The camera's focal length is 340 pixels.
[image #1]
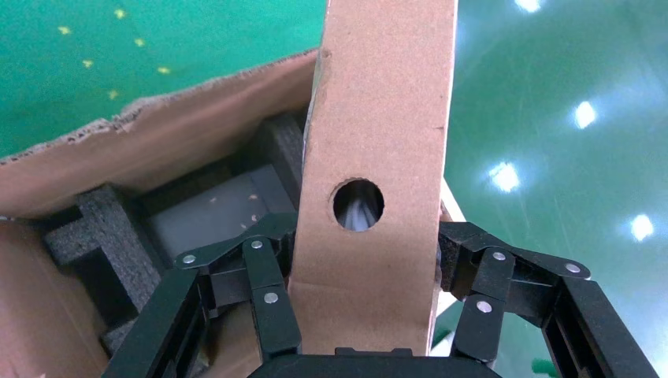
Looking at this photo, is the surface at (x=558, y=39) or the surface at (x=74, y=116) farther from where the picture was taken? The surface at (x=558, y=39).
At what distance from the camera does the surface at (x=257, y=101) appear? 42.1 centimetres.
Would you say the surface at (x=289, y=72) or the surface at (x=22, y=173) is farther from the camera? The surface at (x=289, y=72).
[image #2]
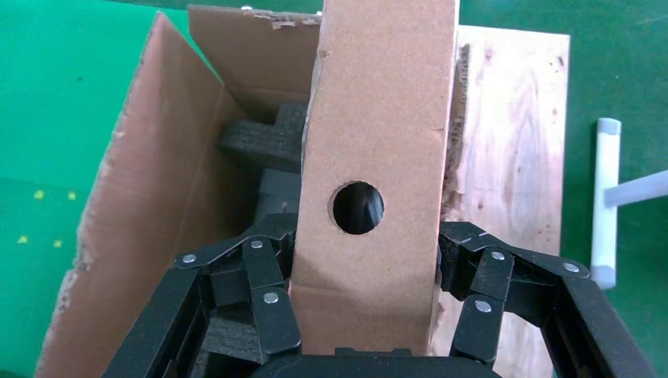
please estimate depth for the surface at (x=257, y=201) 53.4 centimetres.
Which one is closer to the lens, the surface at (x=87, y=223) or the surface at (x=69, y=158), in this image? The surface at (x=87, y=223).
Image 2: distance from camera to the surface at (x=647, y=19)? 112.8 centimetres.
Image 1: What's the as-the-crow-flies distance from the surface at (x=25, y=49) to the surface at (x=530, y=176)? 89.6 centimetres.
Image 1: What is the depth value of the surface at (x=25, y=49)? 46.0 centimetres.
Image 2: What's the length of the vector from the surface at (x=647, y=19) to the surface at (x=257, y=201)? 142.0 centimetres.
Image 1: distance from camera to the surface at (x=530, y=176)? 73.6 centimetres.
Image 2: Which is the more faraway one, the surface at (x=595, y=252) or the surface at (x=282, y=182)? The surface at (x=595, y=252).
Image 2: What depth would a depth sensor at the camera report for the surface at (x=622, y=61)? 112.1 centimetres.
